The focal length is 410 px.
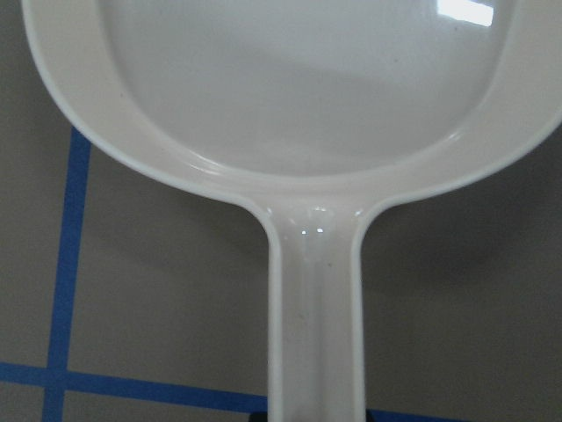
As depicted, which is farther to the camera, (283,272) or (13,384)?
(13,384)

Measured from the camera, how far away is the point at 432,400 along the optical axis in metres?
0.206

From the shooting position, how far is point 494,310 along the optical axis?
0.205 m

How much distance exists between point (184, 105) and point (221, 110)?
0.018 meters

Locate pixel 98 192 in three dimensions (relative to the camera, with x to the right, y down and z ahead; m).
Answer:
(-0.088, -0.010, 0.196)

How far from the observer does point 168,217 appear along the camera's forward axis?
0.648 ft

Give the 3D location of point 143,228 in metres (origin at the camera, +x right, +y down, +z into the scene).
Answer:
(-0.067, 0.007, 0.198)

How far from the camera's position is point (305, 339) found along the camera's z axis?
15.8 cm

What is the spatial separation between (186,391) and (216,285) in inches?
2.16

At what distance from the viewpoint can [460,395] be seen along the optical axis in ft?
0.677

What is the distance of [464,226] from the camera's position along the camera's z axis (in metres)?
0.202

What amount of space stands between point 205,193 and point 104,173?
69mm

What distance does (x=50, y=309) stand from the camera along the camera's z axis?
19.8 centimetres

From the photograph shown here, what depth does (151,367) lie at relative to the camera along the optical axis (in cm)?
20.0

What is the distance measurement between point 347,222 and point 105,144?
0.098 meters

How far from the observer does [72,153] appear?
7.70 inches

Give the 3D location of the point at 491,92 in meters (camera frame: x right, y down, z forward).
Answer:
(0.104, -0.060, 0.201)

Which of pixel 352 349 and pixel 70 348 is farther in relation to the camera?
pixel 70 348

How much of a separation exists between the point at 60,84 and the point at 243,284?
0.383 feet

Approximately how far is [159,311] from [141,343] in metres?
0.018

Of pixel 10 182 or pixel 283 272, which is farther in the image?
pixel 10 182
